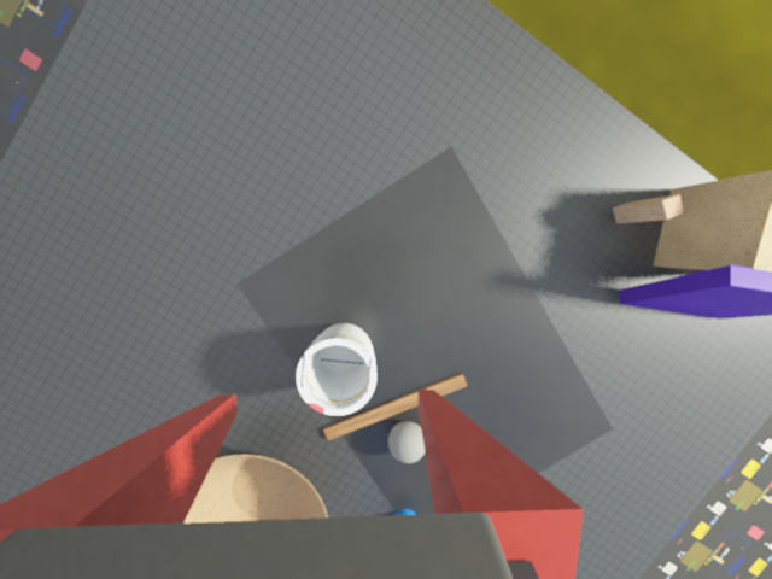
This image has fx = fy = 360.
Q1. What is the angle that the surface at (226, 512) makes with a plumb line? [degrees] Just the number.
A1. 35

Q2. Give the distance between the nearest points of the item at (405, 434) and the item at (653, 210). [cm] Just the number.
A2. 29.3

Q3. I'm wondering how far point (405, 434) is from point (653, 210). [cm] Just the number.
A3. 30.8

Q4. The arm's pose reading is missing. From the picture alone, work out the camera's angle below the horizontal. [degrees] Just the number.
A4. 82

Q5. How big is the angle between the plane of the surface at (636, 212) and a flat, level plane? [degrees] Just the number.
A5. 90

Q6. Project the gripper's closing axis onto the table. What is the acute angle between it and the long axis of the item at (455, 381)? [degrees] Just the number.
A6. 21

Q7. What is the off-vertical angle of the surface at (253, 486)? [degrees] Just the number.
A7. 90

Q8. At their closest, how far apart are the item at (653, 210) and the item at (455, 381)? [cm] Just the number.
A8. 22.3

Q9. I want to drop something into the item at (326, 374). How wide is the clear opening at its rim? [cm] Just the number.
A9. 5.7

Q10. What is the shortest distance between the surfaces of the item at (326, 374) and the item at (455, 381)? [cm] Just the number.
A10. 4.0

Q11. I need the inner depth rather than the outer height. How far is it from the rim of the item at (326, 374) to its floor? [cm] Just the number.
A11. 7.2

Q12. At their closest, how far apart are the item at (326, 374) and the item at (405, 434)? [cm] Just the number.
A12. 6.2

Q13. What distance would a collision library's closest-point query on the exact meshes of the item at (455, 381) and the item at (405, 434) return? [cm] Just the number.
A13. 1.0

